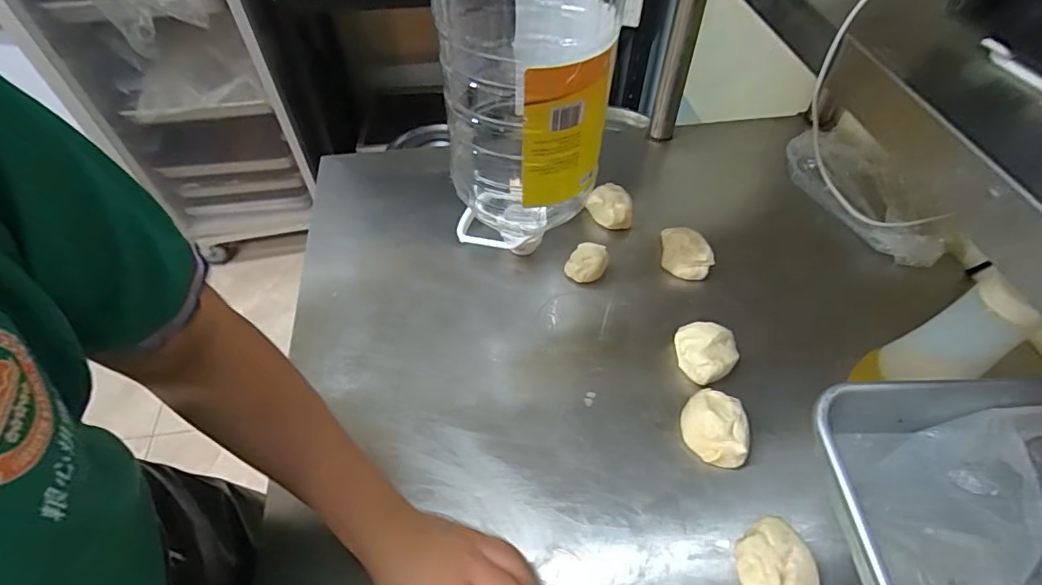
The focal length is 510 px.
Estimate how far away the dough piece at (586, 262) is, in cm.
60.1
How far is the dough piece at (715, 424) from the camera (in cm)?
47.5
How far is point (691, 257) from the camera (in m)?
0.58
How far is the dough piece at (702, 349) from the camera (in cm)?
52.2
